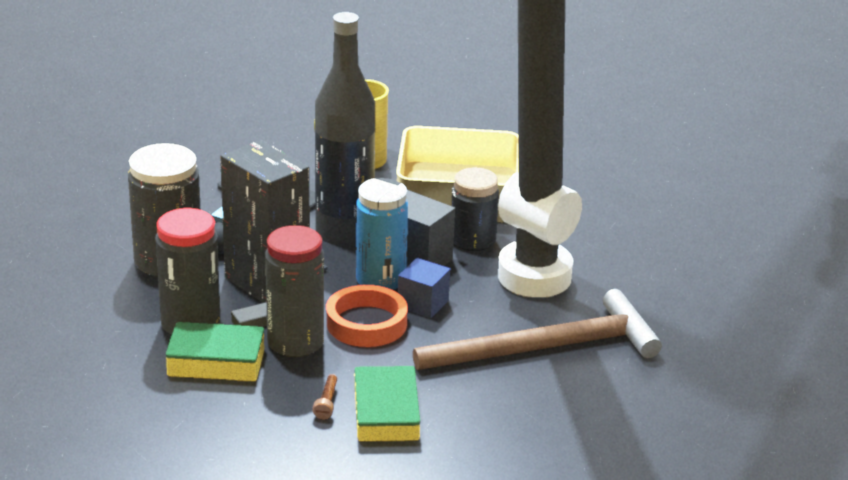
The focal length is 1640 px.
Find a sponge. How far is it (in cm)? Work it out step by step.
Location: (386, 403)
Edges: (355, 403), (418, 403)
Apparent span = 418 - 355 = 63 px
Physical span: about 6.8 cm
Depth = focal length * physical span / apparent span = 1640 * 6.8 / 63 = 177.0 cm
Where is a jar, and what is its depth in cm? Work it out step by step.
Location: (381, 233)
Edges: (380, 286), (383, 178)
Apparent span = sqrt((383 - 380)^2 + (286 - 178)^2) = 108 px
Physical span: about 13.3 cm
Depth = focal length * physical span / apparent span = 1640 * 13.3 / 108 = 202.0 cm
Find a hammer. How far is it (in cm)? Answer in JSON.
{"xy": [547, 337], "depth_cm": 190.7}
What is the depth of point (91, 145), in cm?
232.1
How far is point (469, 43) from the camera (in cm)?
266.2
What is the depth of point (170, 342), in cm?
185.5
